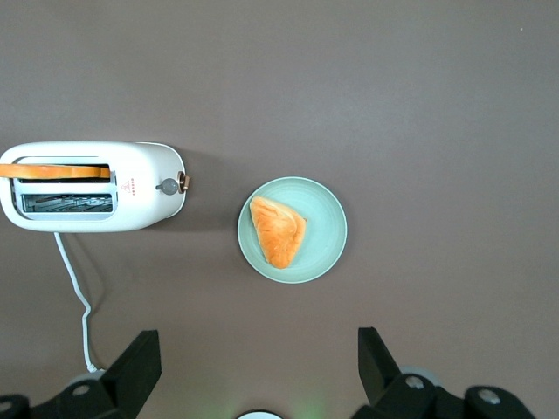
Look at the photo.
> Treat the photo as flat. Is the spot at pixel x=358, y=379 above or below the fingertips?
below
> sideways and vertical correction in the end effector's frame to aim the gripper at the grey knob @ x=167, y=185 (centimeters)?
left 15.9 centimeters; up 4.6 centimeters
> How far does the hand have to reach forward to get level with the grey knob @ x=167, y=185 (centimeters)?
33.6 centimeters
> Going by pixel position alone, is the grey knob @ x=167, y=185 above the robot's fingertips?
yes
